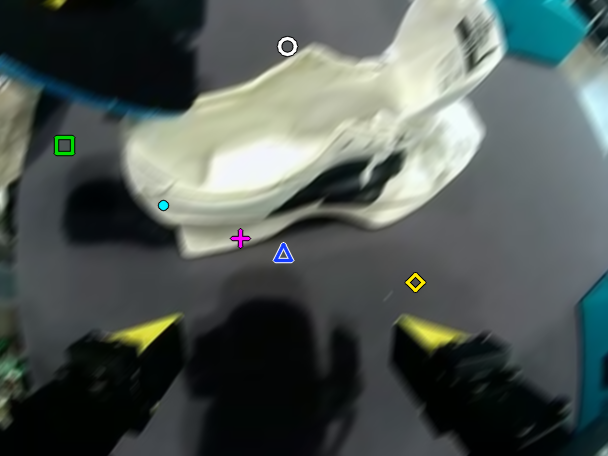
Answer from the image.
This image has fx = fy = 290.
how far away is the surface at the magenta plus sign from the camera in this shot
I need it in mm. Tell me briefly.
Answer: Looks like 219 mm.
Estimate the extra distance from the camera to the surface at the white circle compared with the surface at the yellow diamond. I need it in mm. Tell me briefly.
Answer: Estimated 50 mm.
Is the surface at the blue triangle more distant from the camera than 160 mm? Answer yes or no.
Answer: yes
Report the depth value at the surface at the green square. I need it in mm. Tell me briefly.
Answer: Maybe 231 mm.
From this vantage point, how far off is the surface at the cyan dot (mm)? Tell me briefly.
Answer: Around 154 mm.
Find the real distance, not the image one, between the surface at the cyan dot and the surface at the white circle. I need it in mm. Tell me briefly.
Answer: Looks like 243 mm.
